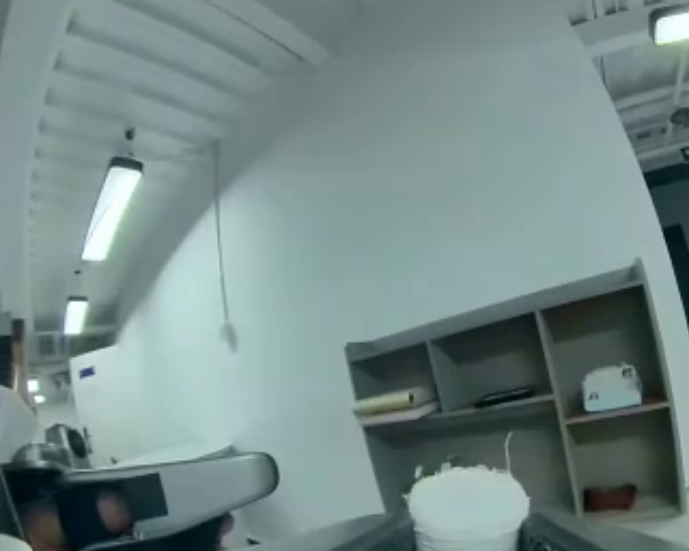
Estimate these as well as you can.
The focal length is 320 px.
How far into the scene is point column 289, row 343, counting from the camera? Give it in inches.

56.0 in.

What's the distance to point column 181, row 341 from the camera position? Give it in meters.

2.257 m.

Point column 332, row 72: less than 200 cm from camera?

Yes.

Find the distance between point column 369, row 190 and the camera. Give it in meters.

1.210 m.

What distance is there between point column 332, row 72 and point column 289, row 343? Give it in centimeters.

121.5 cm.

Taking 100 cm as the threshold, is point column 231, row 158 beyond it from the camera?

Yes.

